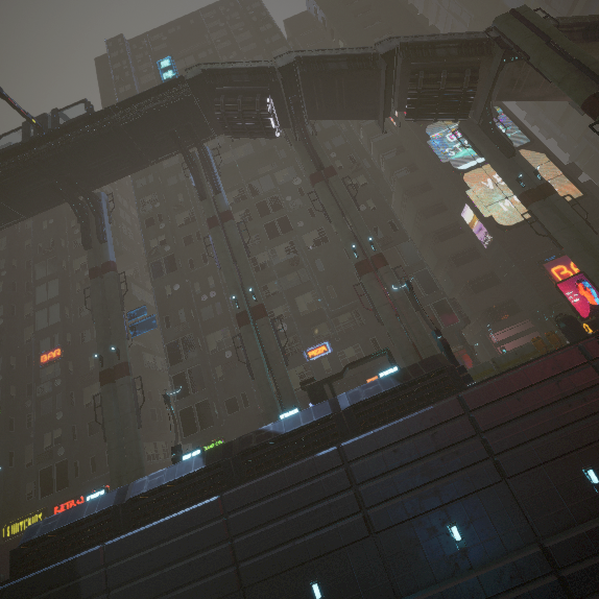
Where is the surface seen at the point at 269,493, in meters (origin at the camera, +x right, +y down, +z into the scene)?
(-1.34, 8.79, 15.63)

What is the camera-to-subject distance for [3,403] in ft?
103

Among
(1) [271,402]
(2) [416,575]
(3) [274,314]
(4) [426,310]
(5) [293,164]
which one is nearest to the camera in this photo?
(2) [416,575]

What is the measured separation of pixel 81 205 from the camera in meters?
29.6

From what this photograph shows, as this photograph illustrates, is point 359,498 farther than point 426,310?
No

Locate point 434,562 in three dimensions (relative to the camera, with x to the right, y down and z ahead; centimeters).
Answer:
(546, 1058, 1382)

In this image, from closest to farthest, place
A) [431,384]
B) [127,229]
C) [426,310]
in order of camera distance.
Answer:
[431,384]
[426,310]
[127,229]

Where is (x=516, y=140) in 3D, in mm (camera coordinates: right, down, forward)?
(20829, -15357, 31232)

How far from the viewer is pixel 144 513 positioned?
17.1 meters

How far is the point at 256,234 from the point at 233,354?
42.8 feet

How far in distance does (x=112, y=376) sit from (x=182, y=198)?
21871 millimetres

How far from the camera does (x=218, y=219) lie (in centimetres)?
2774

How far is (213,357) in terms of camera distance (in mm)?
30476

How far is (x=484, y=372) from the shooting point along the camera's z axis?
19.5 metres

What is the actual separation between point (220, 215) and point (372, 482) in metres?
21.6

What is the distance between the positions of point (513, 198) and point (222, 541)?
3303 cm

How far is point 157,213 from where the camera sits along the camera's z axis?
3586cm

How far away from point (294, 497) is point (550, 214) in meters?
23.6

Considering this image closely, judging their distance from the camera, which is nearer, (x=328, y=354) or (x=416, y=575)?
(x=416, y=575)

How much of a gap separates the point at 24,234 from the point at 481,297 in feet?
169

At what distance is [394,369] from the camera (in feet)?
60.7

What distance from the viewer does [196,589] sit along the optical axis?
48.8 ft
